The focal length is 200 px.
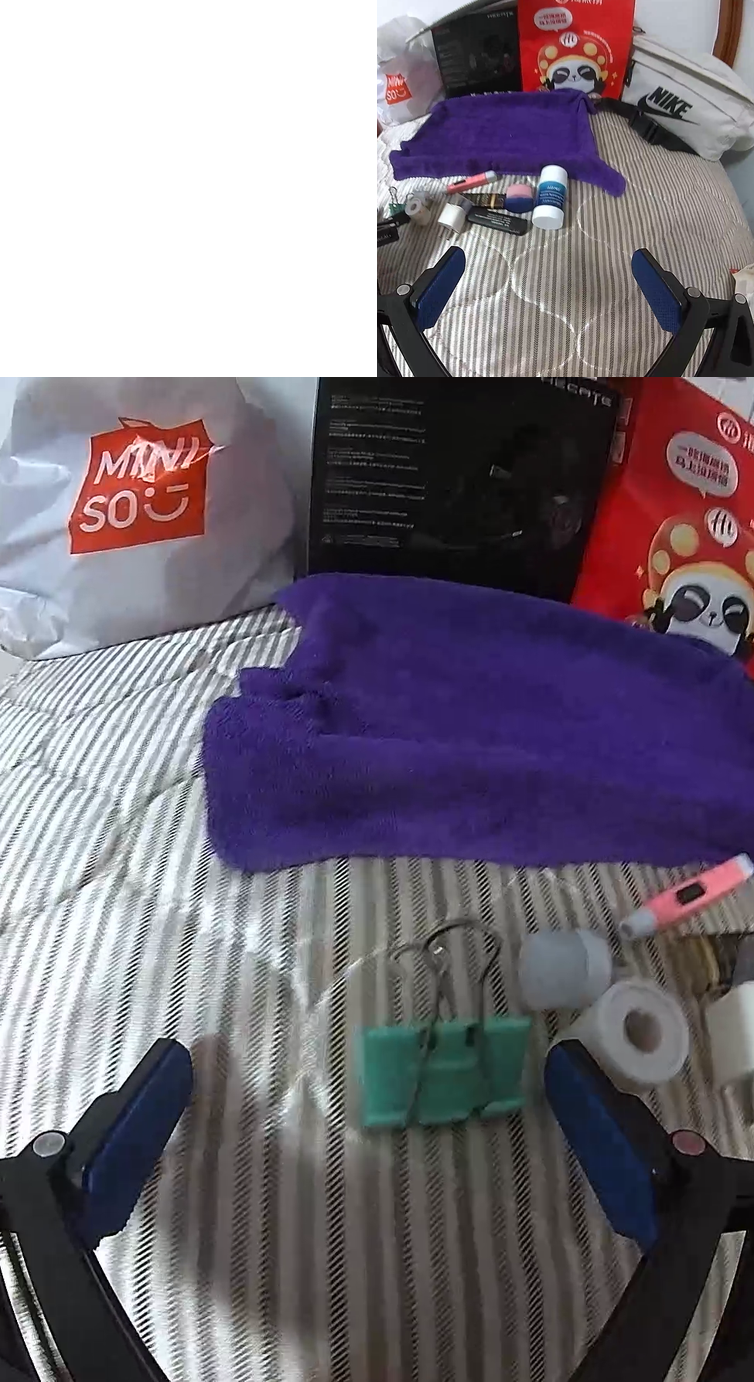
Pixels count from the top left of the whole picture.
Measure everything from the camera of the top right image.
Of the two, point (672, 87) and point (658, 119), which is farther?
point (658, 119)

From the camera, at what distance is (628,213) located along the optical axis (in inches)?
10.01

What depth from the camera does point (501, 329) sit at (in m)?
0.155

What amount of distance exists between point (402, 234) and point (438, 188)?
96 millimetres

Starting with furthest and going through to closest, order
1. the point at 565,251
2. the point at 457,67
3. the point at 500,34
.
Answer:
1. the point at 457,67
2. the point at 500,34
3. the point at 565,251

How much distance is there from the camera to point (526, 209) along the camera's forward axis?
0.244 meters

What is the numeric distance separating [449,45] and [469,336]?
21.06 inches

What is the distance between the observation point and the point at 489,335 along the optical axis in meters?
0.148

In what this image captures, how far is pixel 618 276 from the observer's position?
0.201m

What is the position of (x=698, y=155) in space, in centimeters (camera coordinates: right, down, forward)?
(29.4, -7.3, 35.3)

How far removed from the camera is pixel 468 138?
1.077 ft

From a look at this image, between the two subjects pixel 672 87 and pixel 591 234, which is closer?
pixel 591 234

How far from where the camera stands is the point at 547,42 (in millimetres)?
315

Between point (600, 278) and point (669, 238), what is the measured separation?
0.112m

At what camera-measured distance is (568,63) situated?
348 millimetres

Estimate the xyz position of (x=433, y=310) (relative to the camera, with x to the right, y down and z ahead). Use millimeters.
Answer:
(-56, 53, 58)

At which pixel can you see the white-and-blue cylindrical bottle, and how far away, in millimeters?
(550, 197), 227 millimeters

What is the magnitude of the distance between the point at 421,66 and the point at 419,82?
4.2cm
